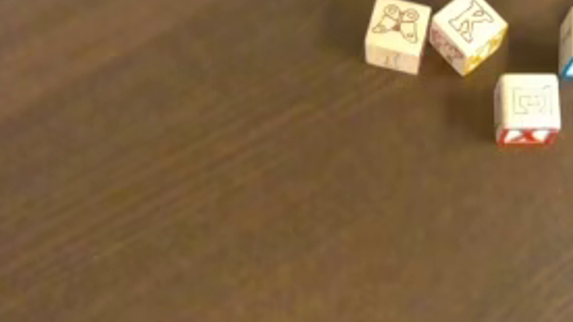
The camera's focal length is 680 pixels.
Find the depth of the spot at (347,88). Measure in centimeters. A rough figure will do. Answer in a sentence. It's 39 centimetres away.
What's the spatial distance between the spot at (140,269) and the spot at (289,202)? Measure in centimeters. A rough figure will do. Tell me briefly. Best guess: 8 centimetres.
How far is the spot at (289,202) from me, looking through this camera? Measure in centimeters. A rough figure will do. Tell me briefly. About 38 centimetres.
